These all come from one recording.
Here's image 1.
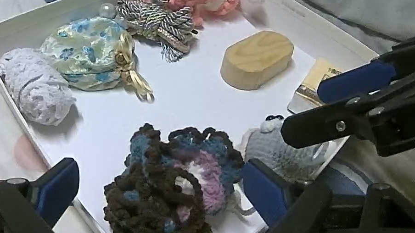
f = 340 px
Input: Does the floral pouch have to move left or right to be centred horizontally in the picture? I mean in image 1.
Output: right
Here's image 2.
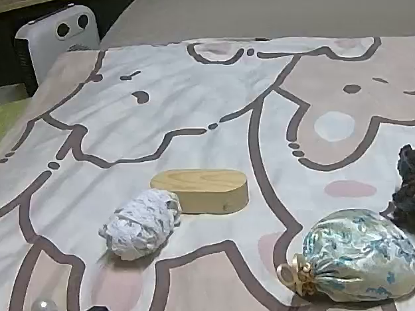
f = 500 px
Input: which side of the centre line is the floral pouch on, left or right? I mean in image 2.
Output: right
